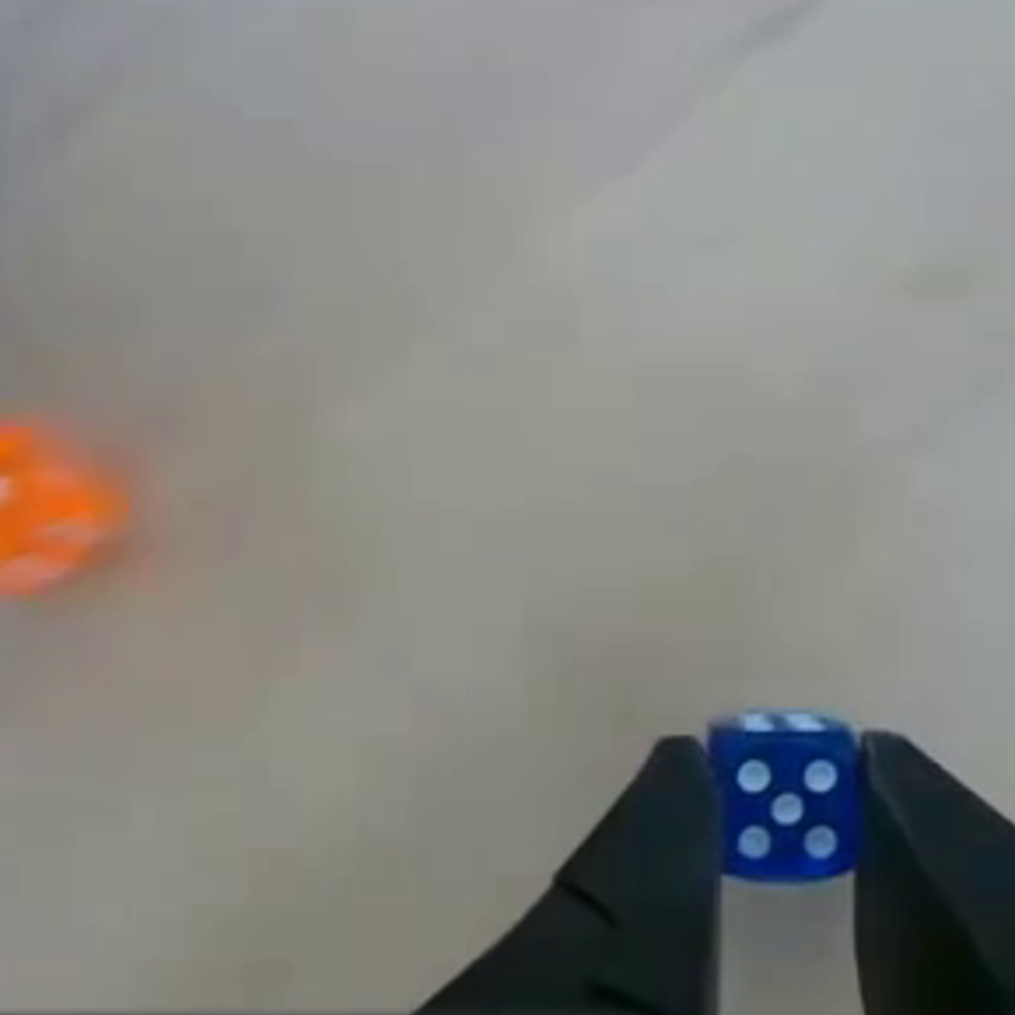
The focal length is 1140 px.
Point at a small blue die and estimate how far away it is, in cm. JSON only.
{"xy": [785, 754], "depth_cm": 10.8}
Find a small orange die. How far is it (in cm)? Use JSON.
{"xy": [15, 509], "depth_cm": 12.0}
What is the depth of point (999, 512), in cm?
13.3
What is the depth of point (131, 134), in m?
0.133
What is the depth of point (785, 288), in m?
0.135
